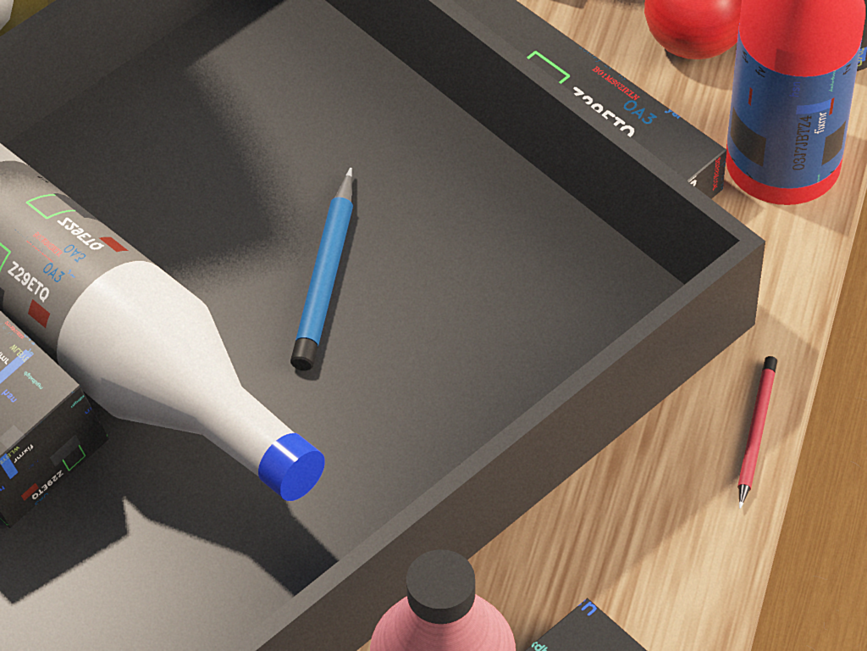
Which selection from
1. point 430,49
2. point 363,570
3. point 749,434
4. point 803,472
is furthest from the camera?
point 803,472

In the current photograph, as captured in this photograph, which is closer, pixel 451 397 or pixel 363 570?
pixel 363 570

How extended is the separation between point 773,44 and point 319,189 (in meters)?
0.280

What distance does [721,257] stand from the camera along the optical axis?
148.8 cm

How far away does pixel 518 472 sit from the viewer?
1446 mm

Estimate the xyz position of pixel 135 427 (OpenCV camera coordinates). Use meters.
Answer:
(-0.161, 0.055, 1.517)

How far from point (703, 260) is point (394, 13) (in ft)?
0.814

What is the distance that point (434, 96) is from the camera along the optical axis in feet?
5.426

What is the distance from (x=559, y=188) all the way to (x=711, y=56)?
12.9cm

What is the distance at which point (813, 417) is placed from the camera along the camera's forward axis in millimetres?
2292

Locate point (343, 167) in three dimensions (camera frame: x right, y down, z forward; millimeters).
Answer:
(-52, -91, 1623)

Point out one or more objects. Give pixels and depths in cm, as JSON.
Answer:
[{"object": "pen", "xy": [756, 428], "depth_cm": 150.5}, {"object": "marker", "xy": [323, 277], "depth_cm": 155.9}]

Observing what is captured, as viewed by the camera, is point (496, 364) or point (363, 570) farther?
point (496, 364)

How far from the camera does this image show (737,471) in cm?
149.7

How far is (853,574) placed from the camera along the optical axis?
2.203 metres

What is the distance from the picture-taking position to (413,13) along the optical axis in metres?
1.624

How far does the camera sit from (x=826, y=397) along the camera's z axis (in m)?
2.303

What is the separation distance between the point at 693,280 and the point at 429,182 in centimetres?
20.3
